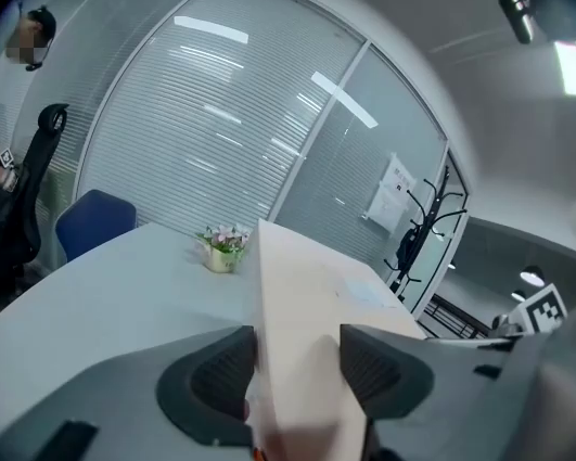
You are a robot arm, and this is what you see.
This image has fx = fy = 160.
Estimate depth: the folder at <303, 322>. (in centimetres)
roughly 9.9cm

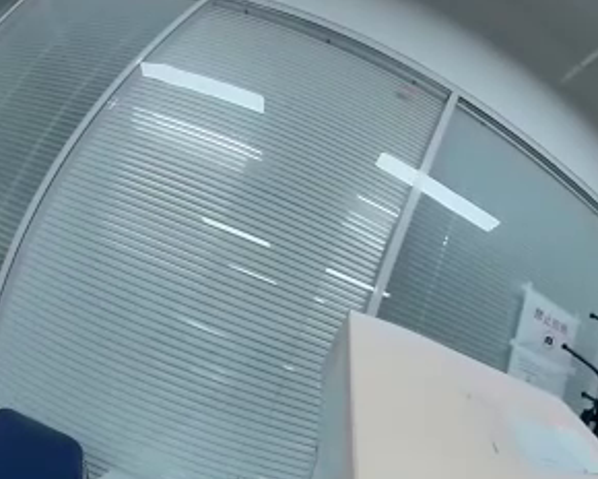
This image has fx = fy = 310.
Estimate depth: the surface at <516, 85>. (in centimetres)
roughly 132.5cm

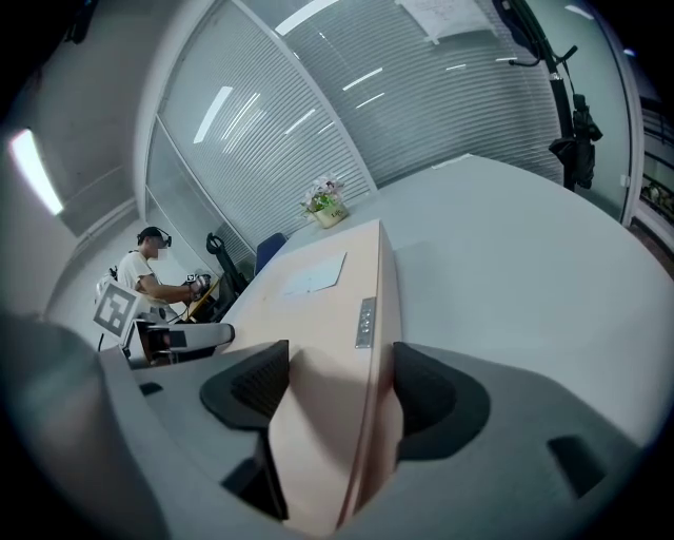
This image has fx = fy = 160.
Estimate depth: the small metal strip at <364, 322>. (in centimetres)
roughly 9.8cm

